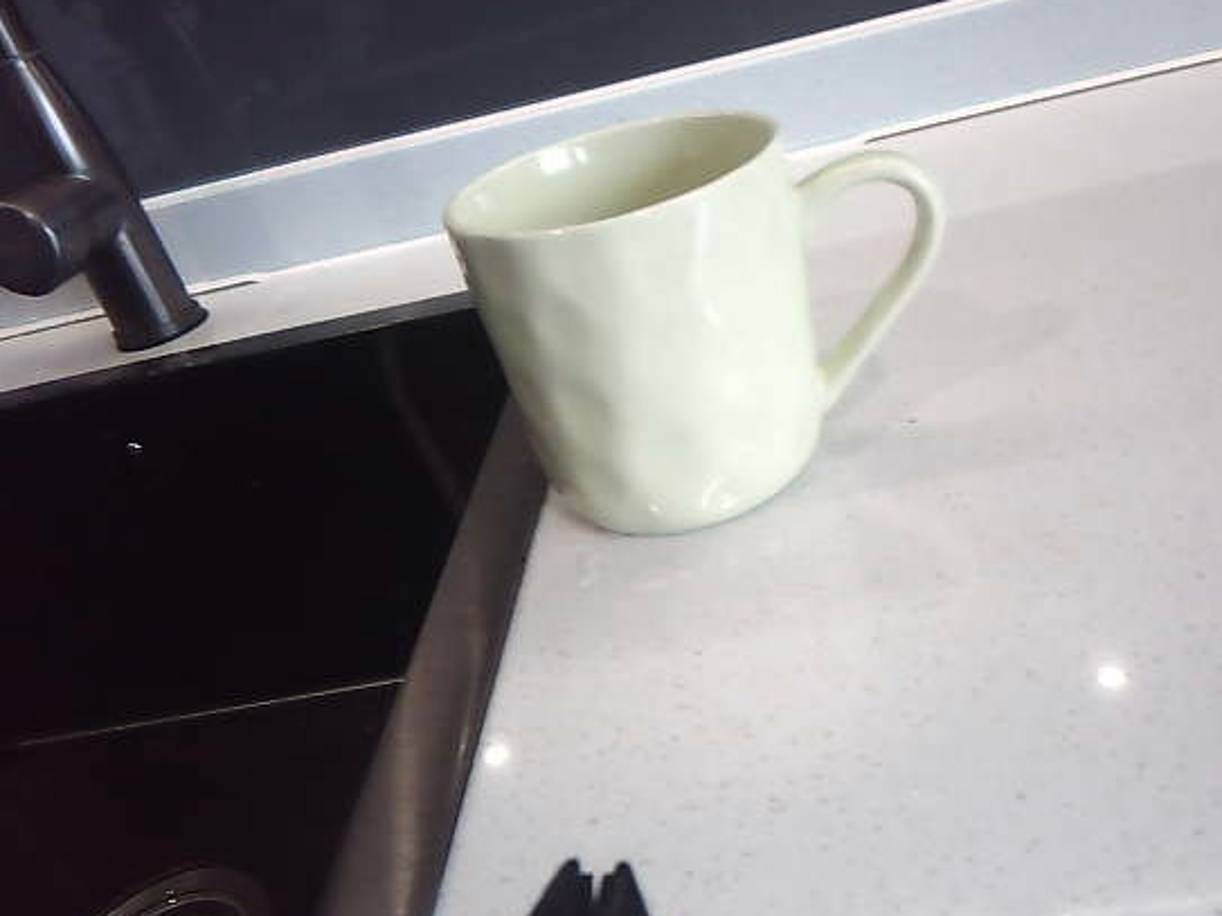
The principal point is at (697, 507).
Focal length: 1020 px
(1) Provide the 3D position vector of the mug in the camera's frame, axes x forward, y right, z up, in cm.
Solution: (23.5, -1.5, 5.9)
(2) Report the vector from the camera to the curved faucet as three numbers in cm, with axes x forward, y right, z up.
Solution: (47.2, -29.7, 13.9)
